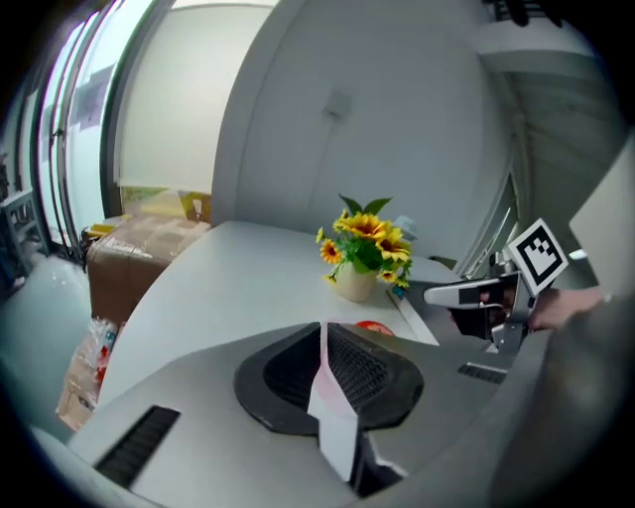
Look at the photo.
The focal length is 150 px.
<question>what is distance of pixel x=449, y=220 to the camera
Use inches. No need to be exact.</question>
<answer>35 inches</answer>
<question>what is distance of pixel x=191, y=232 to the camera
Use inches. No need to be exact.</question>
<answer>16 inches</answer>
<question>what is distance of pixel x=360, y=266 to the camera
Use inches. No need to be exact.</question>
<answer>10 inches</answer>
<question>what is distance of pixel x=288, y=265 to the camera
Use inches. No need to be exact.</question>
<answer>14 inches</answer>
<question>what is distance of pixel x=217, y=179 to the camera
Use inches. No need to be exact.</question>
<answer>17 inches</answer>
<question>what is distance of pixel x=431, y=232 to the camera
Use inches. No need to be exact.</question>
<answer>35 inches</answer>
